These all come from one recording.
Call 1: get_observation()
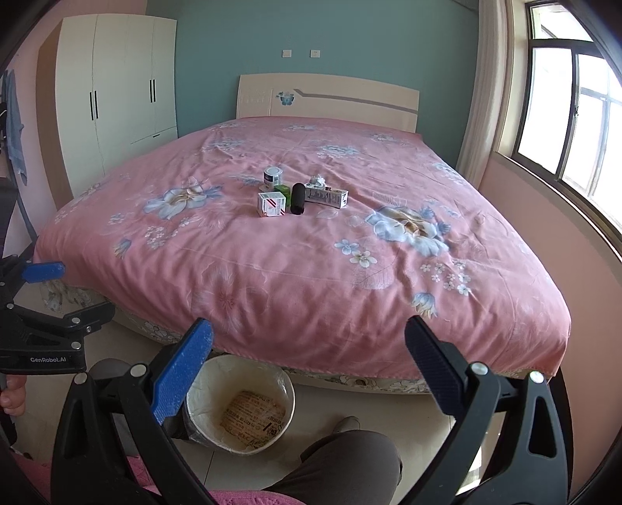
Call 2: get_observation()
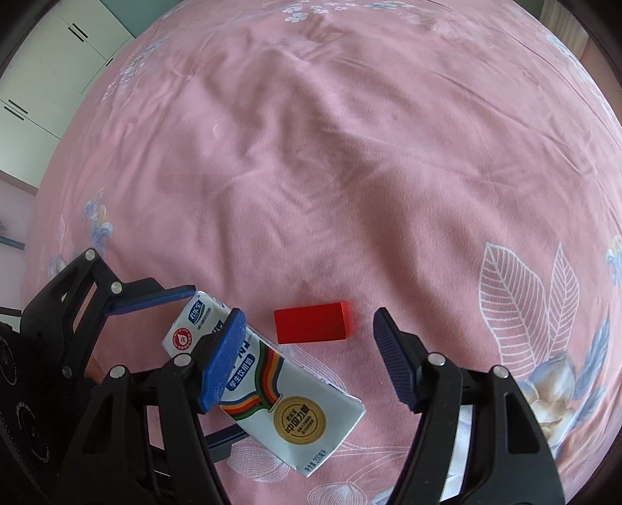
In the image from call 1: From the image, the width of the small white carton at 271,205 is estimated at 64 mm.
